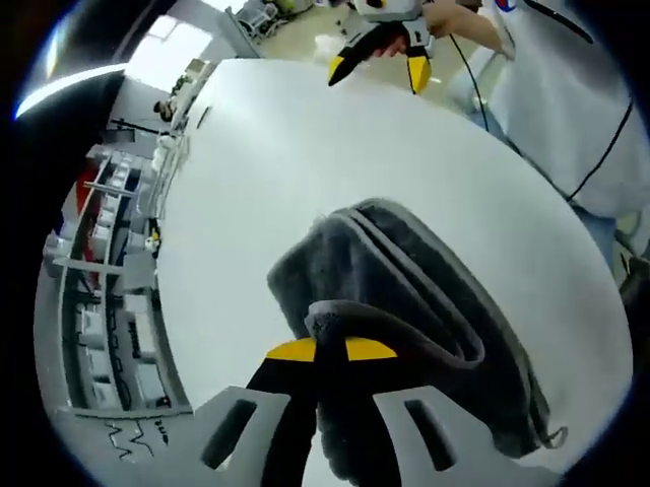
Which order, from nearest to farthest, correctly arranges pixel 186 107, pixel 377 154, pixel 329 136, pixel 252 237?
pixel 377 154, pixel 329 136, pixel 252 237, pixel 186 107

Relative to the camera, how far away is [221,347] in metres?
0.391

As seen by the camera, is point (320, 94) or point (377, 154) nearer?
point (377, 154)

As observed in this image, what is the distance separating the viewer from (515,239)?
0.449 feet

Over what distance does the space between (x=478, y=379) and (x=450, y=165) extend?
197 mm

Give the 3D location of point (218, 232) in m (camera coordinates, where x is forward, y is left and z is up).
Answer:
(0.435, 0.247, 0.024)

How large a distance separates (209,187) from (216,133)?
218 mm

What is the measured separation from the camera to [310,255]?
23.0cm

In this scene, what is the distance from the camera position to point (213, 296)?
1.393ft

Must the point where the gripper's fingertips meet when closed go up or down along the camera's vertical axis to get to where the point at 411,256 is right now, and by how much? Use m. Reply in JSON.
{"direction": "up", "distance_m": 0.039}

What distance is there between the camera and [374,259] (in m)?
0.187

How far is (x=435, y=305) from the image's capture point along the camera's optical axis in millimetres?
157

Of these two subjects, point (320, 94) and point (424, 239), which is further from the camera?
point (320, 94)

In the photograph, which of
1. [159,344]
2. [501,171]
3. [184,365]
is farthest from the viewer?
[159,344]

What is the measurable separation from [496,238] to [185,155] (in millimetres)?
1164

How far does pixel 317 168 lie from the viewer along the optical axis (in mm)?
281

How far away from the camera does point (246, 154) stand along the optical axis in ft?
1.340

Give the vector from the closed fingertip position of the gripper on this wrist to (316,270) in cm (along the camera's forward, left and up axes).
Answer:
(10.0, 1.2, 2.2)

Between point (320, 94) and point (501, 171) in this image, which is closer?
point (501, 171)

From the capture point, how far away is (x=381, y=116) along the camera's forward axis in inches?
9.06

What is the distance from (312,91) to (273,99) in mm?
127

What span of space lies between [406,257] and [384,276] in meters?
0.026

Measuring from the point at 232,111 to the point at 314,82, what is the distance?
0.372m

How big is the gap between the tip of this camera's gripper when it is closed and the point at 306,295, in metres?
0.105

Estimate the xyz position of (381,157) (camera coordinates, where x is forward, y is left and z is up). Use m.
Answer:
(0.226, -0.058, 0.097)

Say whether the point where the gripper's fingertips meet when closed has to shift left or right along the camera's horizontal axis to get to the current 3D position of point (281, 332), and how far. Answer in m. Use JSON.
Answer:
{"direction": "left", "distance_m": 0.066}

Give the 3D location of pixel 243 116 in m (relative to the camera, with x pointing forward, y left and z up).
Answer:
(0.466, 0.229, 0.337)
